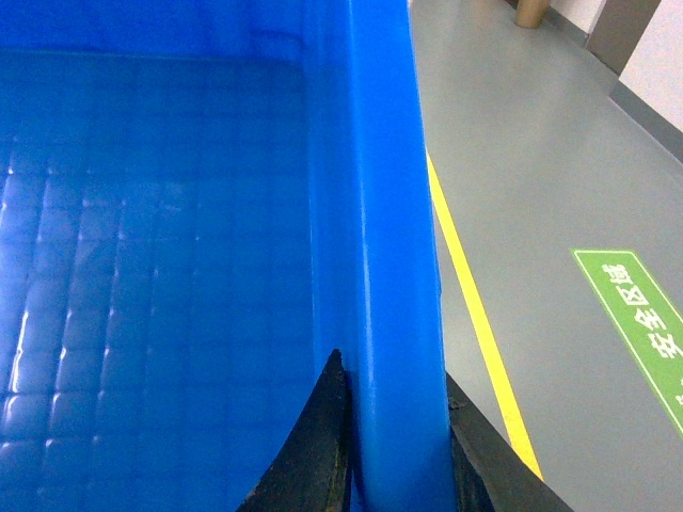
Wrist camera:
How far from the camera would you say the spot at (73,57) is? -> 26.5 cm
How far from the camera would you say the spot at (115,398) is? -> 21.3 cm
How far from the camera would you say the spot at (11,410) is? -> 20.8 cm
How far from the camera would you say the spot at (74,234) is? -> 23.6 cm
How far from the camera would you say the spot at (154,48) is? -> 26.5 cm
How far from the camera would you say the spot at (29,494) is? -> 19.8 cm
